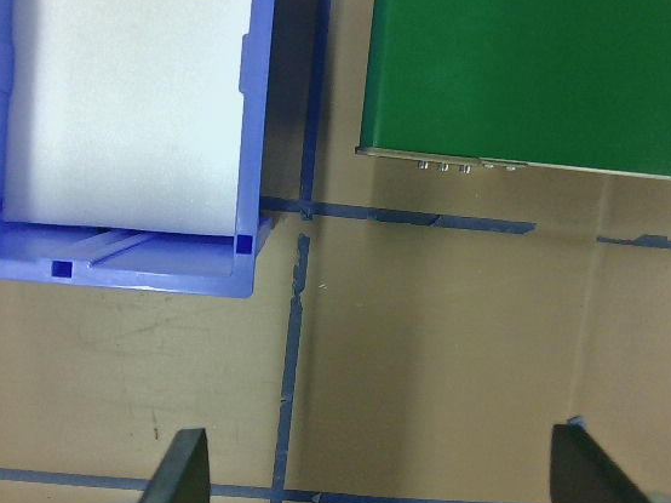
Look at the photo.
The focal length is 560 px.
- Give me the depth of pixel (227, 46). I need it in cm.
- About 39.4 cm from the camera.
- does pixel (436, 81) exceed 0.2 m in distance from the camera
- Yep.
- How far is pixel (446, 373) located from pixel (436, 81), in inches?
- About 9.2 in apart.
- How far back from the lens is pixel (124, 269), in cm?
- It's about 30.0 cm away.
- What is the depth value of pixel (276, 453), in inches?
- 18.2 in or so.
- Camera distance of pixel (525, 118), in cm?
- Depth: 35.8 cm.
